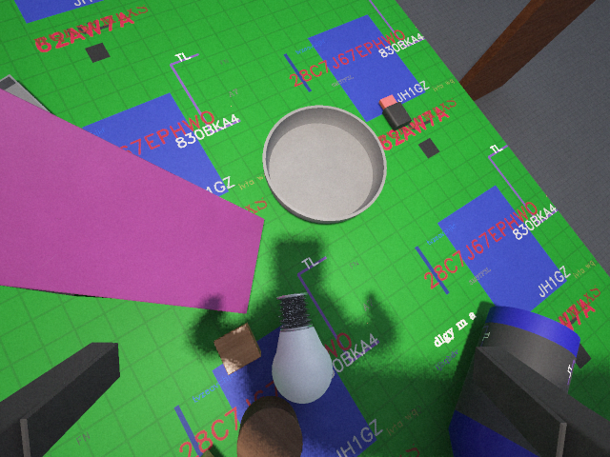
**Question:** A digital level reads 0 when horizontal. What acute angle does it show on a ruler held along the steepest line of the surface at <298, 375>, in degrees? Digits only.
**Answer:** 14

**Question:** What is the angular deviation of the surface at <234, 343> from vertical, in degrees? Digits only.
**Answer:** 90

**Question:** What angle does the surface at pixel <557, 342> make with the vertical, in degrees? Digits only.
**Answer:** 83

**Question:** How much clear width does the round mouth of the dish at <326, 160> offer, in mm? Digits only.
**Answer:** 106

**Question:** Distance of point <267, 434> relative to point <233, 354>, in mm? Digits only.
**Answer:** 56

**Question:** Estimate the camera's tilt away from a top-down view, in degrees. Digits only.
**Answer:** 16

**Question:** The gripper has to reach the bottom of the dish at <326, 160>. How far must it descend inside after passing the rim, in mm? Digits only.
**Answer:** 20

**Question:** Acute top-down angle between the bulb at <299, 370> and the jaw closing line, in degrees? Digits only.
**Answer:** 81

